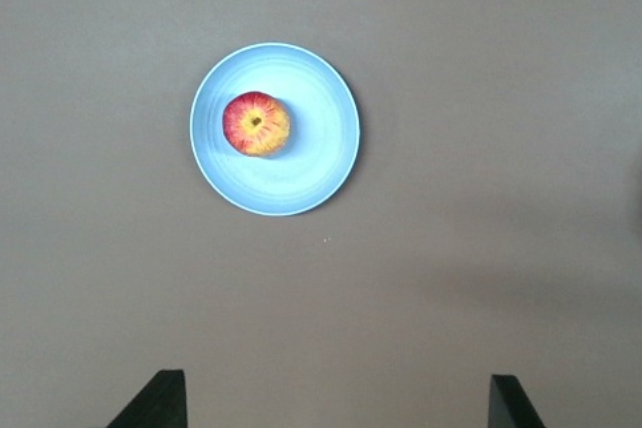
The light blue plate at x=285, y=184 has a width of 0.20 m.
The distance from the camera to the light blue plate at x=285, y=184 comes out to 0.63 m.
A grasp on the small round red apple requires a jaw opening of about 0.07 m.
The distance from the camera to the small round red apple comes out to 0.56 m.
